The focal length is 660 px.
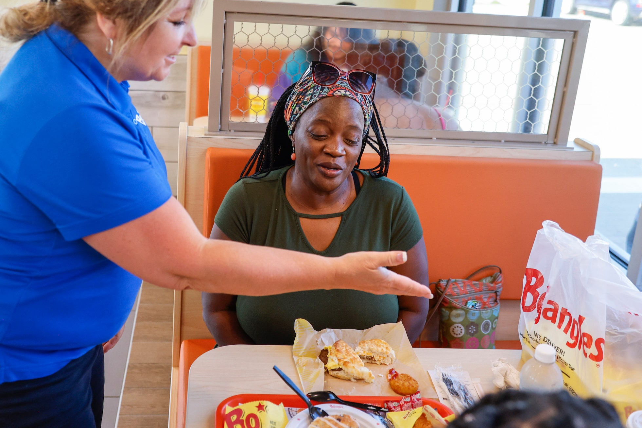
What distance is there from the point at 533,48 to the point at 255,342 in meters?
1.21

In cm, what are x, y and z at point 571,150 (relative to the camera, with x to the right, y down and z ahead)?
(76, -19, 198)

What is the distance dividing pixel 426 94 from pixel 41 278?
1.38 m

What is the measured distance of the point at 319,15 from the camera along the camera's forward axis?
1.80 metres

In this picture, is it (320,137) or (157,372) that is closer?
(320,137)

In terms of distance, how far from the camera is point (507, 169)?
1.91 meters

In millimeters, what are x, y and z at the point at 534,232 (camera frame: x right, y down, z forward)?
(648, 56, 1987)

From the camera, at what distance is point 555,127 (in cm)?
201

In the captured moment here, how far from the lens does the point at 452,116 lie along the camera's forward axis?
210 centimetres

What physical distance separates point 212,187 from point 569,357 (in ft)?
3.40

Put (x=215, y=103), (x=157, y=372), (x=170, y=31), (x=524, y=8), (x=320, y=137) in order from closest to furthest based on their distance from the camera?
(x=170, y=31) < (x=320, y=137) < (x=215, y=103) < (x=157, y=372) < (x=524, y=8)

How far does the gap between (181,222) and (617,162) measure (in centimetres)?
230

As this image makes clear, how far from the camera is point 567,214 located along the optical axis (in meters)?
1.97

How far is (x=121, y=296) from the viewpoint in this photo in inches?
45.9

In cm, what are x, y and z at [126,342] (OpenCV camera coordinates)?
(-81, 53, 277)

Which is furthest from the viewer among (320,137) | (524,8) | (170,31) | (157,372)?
(524,8)

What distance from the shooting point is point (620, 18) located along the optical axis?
265 centimetres

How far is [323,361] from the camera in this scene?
128 cm

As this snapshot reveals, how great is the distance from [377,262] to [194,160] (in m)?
0.97

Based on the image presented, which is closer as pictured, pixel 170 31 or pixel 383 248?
pixel 170 31

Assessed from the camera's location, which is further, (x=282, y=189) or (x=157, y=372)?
(x=157, y=372)

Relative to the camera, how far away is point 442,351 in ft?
4.47

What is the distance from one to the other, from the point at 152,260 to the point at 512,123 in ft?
4.70
